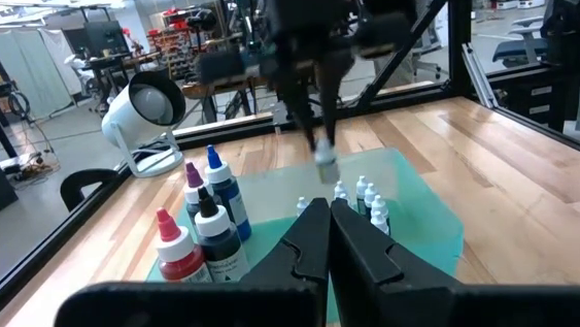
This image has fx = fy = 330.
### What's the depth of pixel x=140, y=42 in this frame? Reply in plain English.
Pixel x=140, y=42 has a depth from the camera of 4225 millimeters.

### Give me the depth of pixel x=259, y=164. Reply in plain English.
Pixel x=259, y=164 is at a depth of 647 millimeters.

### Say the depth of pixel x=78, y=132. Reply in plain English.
The distance from the camera to pixel x=78, y=132 is 4089 millimeters.

